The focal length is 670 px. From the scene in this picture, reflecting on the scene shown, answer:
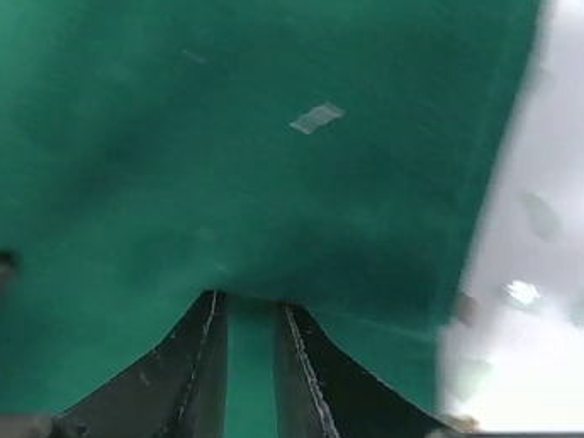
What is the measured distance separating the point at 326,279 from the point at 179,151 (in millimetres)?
43

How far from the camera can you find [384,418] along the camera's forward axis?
79 mm

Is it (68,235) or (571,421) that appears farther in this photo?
(571,421)

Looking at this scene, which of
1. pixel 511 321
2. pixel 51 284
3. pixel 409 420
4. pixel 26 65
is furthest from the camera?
pixel 511 321

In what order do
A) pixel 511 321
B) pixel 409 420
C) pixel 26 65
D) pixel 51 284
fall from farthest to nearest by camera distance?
pixel 511 321
pixel 51 284
pixel 26 65
pixel 409 420

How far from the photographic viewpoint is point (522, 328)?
16.9 cm

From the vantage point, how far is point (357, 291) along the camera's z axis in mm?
156

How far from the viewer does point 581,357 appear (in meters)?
0.161

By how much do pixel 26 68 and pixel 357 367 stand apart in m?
0.083

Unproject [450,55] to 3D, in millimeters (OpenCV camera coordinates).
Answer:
(32, -34, 140)

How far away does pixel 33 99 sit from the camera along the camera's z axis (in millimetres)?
127

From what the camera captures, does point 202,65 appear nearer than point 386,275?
Yes

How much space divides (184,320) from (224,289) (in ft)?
0.080

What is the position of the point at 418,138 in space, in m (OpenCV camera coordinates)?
(0.027, -0.017, 0.144)

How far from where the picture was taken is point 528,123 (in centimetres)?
15.9

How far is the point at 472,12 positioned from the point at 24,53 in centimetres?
8.9

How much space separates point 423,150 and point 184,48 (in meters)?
0.055

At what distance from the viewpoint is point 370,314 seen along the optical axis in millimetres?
162

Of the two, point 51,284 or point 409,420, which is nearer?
point 409,420

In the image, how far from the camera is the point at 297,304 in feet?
0.496

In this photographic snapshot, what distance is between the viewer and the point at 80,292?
0.148 metres

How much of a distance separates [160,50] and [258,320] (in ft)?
0.206

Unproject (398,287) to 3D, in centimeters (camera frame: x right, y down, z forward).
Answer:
(2.5, 1.6, 16.0)
